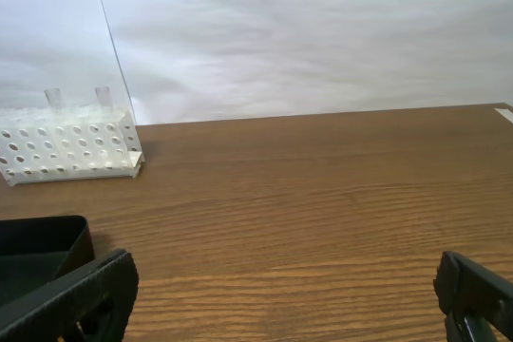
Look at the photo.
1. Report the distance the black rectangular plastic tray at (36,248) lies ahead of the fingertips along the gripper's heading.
14.2 centimetres.
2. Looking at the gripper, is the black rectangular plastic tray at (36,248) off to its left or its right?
Left.
